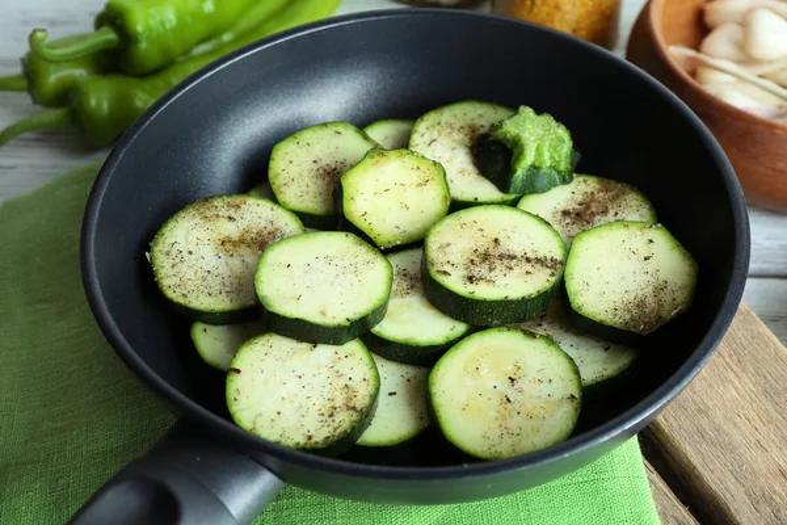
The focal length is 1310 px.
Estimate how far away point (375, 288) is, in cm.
47.8
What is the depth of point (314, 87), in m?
0.58
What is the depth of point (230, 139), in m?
0.56
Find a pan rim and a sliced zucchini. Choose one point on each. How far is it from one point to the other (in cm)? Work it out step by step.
Pan rim: pixel (374, 470), depth ≈ 40.4 cm
Sliced zucchini: pixel (218, 255), depth ≈ 50.9 cm
Gap in the image plane ≈ 9.1 cm
Depth gap = 50.9 - 40.4 = 10.5 cm
Straight-line distance = √(gap in the image plane² + depth gap²) = √(9.1² + 10.5²) = 13.9 cm
